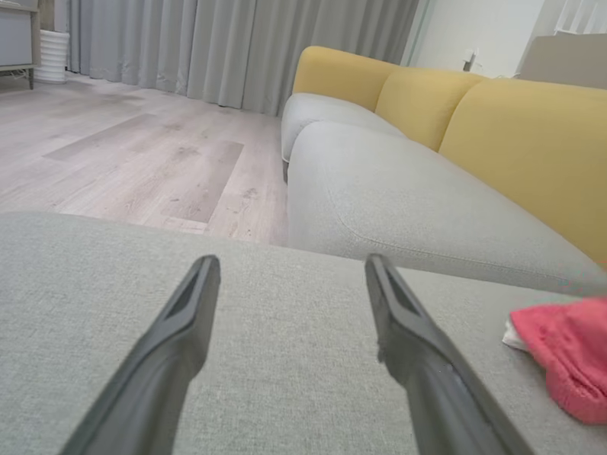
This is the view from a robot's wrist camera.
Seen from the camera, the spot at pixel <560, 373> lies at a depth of 11 inches.
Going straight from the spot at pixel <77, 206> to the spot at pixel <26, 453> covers 46 inches.
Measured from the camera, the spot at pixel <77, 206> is 45 inches away.
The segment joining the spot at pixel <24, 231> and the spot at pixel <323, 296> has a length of 11 inches.
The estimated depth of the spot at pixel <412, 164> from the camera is 41 inches.
